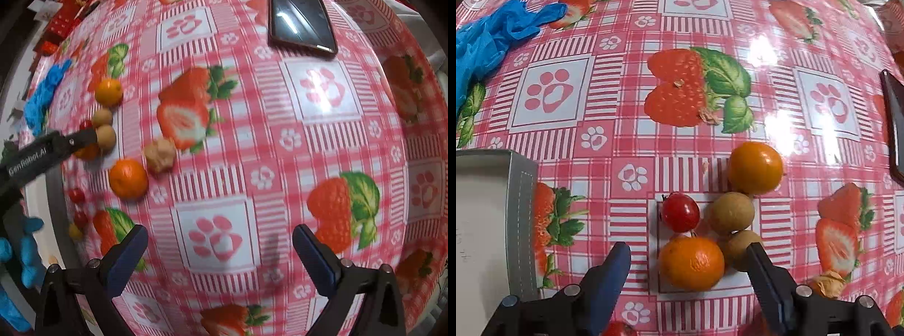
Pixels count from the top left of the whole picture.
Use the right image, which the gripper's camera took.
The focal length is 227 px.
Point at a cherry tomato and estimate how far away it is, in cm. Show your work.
Location: (680, 212)
Edges: (661, 212), (700, 212)
Size in pixels = 700 - 661 = 39 px
Physical size ≈ 2.3 cm
Depth = focal length · physical size / size in pixels = 227 · 2.3 / 39 = 13.4 cm
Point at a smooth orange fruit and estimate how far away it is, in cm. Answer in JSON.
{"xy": [755, 168], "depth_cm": 12.8}
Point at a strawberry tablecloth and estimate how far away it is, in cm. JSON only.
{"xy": [695, 21], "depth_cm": 17.5}
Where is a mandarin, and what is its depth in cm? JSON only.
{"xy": [691, 263], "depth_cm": 11.3}
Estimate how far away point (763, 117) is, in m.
0.165
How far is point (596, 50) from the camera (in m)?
0.161
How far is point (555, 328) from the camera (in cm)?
5.2
